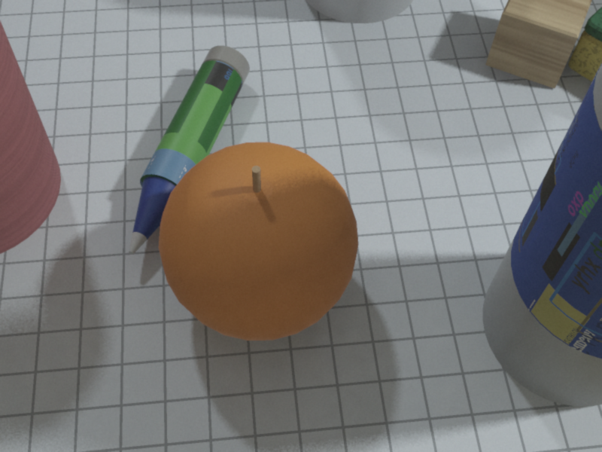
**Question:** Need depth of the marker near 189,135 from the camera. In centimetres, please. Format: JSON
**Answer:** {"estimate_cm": 29.3}

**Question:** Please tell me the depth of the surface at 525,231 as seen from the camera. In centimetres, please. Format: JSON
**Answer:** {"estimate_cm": 22.8}

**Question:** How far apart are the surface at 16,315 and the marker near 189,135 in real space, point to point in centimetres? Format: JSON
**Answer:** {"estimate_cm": 9.0}

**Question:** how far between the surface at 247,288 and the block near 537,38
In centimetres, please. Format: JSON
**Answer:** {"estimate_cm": 17.4}

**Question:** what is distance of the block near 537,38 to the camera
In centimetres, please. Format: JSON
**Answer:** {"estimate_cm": 31.6}

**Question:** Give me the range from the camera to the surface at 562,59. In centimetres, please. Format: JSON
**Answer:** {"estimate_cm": 32.0}

